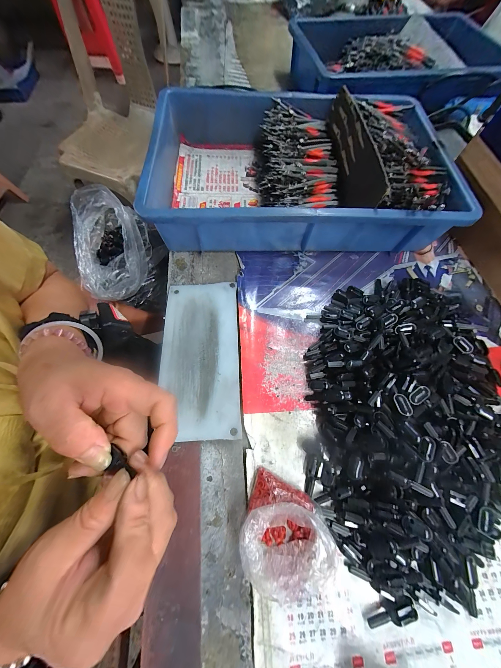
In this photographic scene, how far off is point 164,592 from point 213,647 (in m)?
0.058

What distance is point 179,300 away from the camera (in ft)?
0.968

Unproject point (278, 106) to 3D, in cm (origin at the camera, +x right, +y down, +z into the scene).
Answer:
(4.7, -37.5, 36.0)

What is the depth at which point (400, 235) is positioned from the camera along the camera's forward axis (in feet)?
0.995

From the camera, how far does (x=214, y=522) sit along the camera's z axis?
0.705ft

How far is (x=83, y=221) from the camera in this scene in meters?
0.452

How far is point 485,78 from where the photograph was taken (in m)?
0.428

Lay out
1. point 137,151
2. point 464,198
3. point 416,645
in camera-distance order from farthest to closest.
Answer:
point 137,151, point 464,198, point 416,645

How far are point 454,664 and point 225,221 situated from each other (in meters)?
0.474

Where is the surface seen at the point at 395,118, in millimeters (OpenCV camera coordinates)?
(250, -371, 376)

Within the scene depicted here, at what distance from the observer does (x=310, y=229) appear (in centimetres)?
28.8

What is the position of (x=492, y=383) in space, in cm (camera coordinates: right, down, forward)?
(29.1, 5.9, 26.3)

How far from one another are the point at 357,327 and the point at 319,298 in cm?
6.7

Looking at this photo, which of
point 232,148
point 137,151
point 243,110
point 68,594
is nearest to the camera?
point 68,594

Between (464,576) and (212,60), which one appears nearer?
(464,576)

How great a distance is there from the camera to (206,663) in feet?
0.594

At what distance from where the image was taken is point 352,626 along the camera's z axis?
0.191 metres

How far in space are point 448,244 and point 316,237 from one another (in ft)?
0.782

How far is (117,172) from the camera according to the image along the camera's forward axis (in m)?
0.769

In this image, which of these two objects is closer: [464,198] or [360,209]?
[360,209]

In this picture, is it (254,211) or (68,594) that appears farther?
(254,211)

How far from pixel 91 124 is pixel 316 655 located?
1.474 meters

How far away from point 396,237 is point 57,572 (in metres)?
0.452
